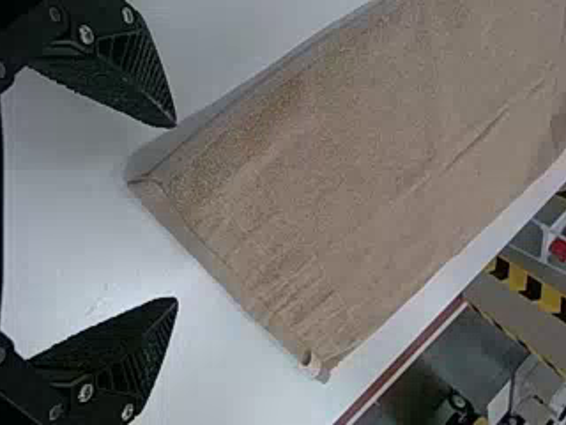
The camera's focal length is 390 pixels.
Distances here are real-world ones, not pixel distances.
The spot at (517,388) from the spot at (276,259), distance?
The real-world distance between the spot at (517,388) and the spot at (276,259) is approximately 7.635m.
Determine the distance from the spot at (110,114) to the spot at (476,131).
Between the spot at (110,114) and the spot at (476,131), the distance is 0.318m.
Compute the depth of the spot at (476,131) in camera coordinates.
The distance from the camera to the spot at (476,131) is 0.358m.
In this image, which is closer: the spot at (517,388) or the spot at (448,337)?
For the spot at (517,388) versus the spot at (448,337), closer to the camera is the spot at (448,337).
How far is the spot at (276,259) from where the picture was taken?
Looking through the camera, the spot at (276,259) is about 0.302m away.
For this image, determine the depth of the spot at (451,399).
From where the picture was taken, the spot at (451,399) is about 3.924m away.
